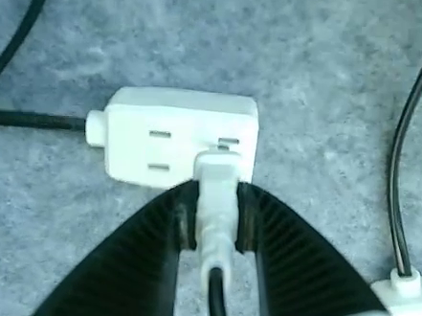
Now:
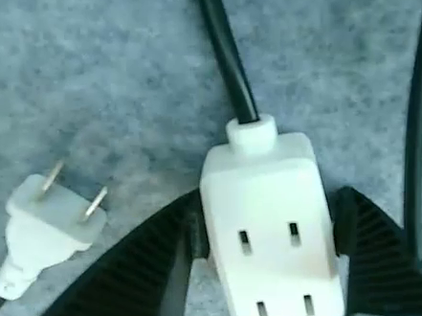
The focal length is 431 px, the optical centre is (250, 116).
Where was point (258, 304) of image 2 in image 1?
out of view
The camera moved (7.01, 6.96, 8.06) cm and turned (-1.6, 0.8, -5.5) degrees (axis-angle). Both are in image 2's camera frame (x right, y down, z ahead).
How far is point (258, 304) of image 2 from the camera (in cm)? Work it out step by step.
Same point in image 1: out of view, so can't triangulate
Estimated depth ~ 11.4 cm
